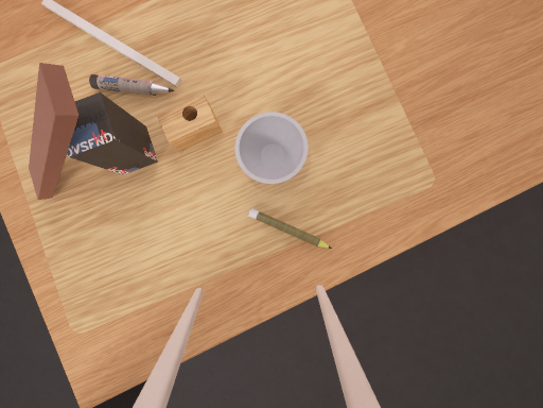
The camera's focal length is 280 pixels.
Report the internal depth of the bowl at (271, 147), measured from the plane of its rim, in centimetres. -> 4
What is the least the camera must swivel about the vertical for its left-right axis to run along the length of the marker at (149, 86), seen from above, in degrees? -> 7
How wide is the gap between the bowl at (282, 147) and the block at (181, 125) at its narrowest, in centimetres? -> 3
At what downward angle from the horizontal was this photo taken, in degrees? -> 85
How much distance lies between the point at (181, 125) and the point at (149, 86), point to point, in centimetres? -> 8
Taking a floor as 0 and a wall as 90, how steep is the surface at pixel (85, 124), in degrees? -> 0
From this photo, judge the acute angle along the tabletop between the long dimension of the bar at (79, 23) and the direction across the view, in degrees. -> 32
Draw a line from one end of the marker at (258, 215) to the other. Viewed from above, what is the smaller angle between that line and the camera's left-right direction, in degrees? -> 24
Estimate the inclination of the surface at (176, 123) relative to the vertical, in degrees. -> 90
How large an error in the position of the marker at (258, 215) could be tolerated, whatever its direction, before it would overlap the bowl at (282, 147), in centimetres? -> 4
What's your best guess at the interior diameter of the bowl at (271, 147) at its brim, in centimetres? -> 8
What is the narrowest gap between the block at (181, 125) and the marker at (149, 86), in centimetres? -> 4
